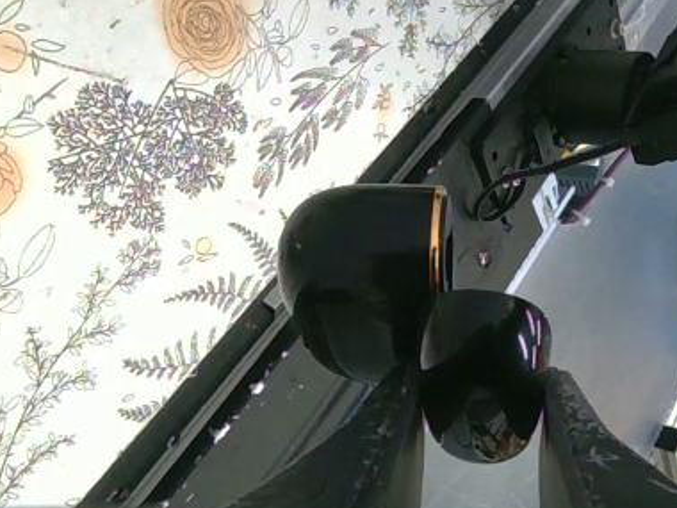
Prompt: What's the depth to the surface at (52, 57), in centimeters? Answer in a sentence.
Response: The range from the camera to the surface at (52, 57) is 28.4 cm.

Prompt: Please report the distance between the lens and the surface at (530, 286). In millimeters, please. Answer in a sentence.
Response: The surface at (530, 286) sits 537 mm from the camera.

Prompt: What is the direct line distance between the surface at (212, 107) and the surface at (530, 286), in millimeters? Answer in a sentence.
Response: The surface at (212, 107) and the surface at (530, 286) are 290 mm apart.

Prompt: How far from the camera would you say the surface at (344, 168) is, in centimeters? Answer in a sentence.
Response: The camera is separated from the surface at (344, 168) by 39.1 cm.

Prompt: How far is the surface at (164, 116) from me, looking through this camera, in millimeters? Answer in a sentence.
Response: Looking through the camera, the surface at (164, 116) is about 316 mm away.

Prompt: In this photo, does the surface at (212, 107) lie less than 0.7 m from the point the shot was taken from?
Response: Yes

